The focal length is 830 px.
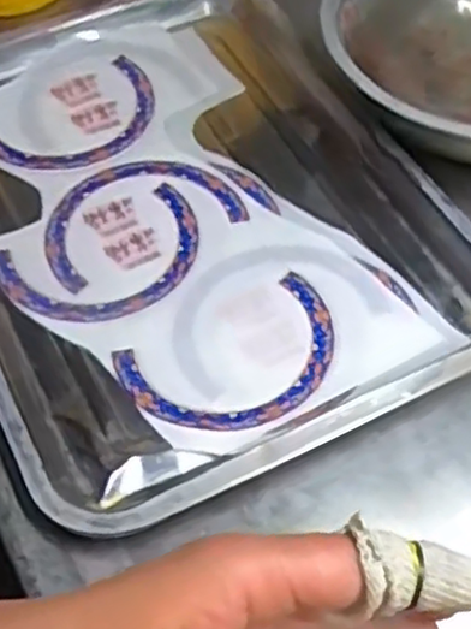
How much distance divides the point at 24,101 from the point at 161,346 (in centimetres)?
22.0

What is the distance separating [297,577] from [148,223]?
28.7cm

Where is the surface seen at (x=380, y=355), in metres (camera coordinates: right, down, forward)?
(0.074, 0.021, 0.419)

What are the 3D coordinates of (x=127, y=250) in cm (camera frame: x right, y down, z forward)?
(-6.0, -3.5, 47.7)

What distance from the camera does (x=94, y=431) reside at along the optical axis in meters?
0.40

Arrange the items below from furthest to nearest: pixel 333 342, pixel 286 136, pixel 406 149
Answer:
pixel 286 136 > pixel 406 149 > pixel 333 342

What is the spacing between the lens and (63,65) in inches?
22.44

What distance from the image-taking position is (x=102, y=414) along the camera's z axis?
0.41 metres

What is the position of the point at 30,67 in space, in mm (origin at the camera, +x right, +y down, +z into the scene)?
(-133, -159, 569)

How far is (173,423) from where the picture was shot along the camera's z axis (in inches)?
15.79

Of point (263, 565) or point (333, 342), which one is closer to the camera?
point (263, 565)

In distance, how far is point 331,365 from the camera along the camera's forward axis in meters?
0.42

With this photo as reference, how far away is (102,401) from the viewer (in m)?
0.41

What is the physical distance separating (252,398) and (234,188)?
0.501ft

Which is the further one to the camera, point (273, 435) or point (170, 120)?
point (170, 120)

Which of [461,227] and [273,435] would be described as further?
[461,227]

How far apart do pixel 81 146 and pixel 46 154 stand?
2.2 centimetres

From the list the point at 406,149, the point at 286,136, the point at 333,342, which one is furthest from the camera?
the point at 286,136

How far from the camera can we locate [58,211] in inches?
19.52

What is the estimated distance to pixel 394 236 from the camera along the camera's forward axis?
474mm

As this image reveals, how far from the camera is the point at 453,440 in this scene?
1.305 ft

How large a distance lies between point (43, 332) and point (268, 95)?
0.772 feet

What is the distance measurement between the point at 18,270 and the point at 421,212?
226 mm
